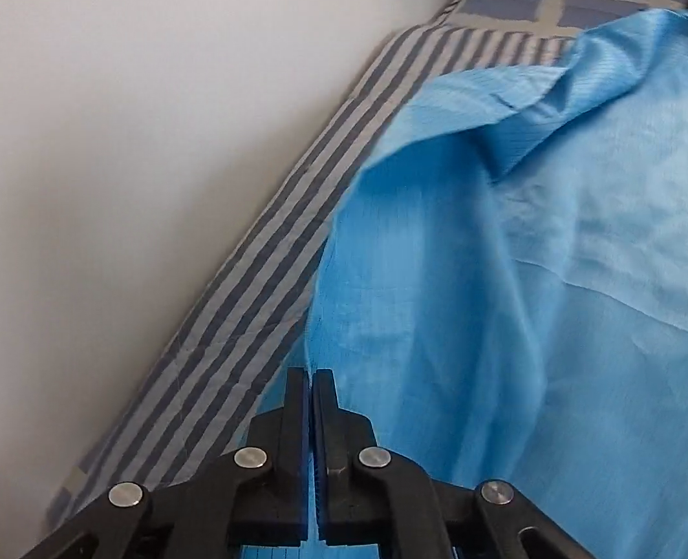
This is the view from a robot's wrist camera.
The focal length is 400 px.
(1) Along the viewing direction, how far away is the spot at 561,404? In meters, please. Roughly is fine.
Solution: Approximately 0.16 meters.
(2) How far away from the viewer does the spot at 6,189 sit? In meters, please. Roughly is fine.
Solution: Approximately 0.19 meters.
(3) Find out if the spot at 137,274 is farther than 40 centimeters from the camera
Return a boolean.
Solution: False
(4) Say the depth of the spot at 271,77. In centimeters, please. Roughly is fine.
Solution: Approximately 32 centimeters.
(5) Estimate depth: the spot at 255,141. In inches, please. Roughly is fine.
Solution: Approximately 13 inches.
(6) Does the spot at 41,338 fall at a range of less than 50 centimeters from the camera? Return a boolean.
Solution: True
